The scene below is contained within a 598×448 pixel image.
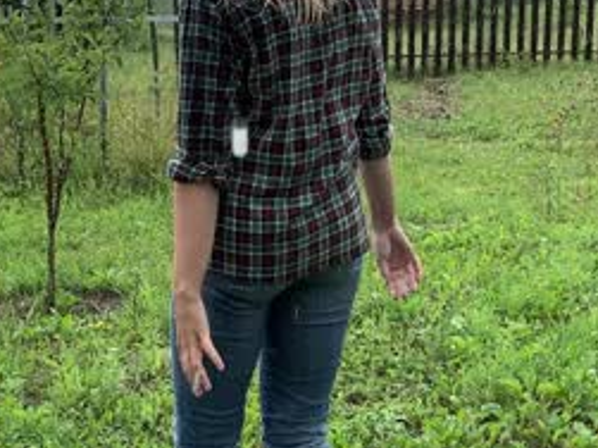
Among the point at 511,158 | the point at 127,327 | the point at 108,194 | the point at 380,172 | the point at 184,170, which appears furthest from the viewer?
the point at 511,158

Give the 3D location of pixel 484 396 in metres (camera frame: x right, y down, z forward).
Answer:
(0.64, 0.59, 3.94)

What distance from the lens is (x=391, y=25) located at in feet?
53.2

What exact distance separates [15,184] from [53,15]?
2919 mm

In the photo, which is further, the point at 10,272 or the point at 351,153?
the point at 10,272

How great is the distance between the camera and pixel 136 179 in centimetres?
788

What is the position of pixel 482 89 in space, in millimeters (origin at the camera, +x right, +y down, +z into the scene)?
(2183, -1606, 13550)

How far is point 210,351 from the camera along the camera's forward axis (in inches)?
83.2

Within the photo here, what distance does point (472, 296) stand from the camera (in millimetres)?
5045

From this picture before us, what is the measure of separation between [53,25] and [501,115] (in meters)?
6.92

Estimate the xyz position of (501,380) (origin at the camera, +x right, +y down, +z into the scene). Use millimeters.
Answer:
(699, 538, 3968)

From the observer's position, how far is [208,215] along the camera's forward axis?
2066 millimetres

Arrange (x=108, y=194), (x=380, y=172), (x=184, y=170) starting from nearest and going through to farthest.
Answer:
(x=184, y=170) → (x=380, y=172) → (x=108, y=194)

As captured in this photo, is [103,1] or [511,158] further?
[511,158]

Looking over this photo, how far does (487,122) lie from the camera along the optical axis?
35.7 ft

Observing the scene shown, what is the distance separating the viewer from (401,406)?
394cm

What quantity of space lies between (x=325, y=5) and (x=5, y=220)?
5264 mm

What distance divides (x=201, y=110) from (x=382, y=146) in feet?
1.64

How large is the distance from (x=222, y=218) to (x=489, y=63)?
14.0m

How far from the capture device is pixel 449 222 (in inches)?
265

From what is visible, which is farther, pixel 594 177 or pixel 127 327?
pixel 594 177

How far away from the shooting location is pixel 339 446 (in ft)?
11.8

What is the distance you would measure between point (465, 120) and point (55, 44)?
671cm
